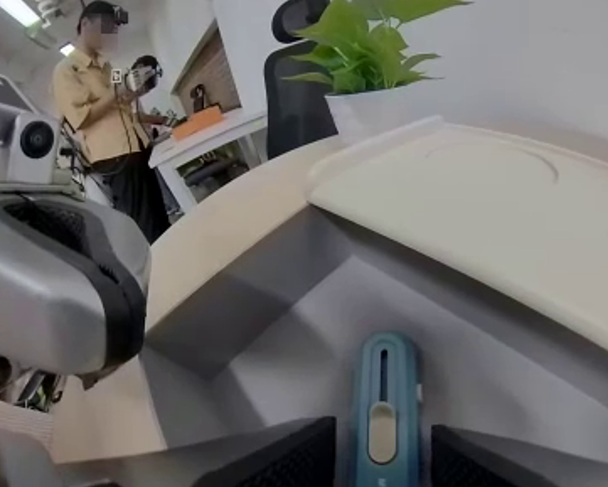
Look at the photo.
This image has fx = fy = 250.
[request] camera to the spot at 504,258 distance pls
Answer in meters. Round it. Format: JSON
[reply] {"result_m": 0.07}
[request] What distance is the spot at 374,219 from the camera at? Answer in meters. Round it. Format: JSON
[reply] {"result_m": 0.11}
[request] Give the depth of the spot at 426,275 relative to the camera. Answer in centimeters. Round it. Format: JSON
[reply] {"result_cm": 12}
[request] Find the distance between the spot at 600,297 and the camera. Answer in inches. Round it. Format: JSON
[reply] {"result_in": 2}
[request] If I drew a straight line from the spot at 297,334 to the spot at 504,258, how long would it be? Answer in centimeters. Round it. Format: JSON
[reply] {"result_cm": 13}
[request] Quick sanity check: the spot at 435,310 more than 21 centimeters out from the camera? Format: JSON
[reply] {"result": false}
